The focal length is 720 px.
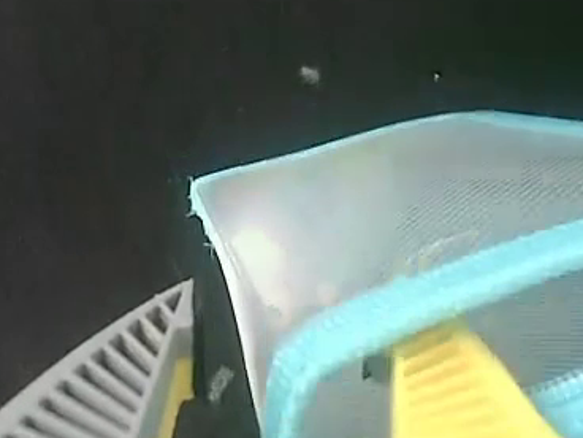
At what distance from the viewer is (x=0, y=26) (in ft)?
1.097

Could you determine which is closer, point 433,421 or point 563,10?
point 433,421

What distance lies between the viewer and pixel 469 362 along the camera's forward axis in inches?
4.37

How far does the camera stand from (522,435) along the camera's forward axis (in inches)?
3.70

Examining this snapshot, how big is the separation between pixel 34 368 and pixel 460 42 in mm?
241

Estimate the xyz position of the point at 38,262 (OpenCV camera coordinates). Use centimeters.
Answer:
(-11.6, 2.0, 32.8)

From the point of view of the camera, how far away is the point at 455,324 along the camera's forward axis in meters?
0.123

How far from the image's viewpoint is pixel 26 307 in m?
0.327

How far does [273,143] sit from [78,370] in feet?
0.745

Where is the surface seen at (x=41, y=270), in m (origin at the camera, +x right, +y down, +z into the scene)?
(-0.114, 0.023, 0.328)

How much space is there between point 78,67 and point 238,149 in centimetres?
8.5

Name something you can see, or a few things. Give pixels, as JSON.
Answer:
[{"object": "pouch", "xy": [419, 235]}]

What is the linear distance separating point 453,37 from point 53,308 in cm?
21.9

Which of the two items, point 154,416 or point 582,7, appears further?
point 582,7

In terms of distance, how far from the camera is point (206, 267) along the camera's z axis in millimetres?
318

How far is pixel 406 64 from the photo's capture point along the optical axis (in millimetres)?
324

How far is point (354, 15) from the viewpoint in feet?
1.072
